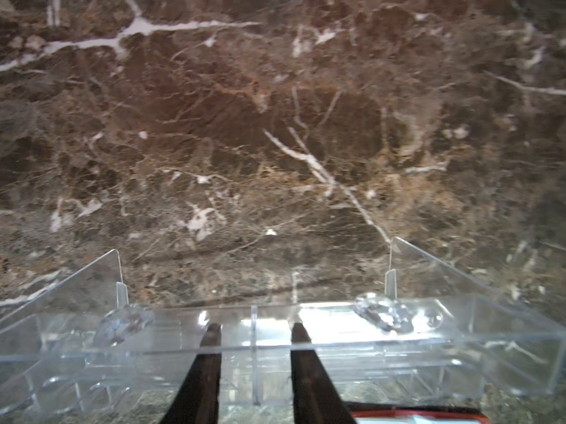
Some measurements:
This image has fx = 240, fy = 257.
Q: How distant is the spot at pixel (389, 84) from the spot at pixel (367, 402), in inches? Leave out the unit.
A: 11.2
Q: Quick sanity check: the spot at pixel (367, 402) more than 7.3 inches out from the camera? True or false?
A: true
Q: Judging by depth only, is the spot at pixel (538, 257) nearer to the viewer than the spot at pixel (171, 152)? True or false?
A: false
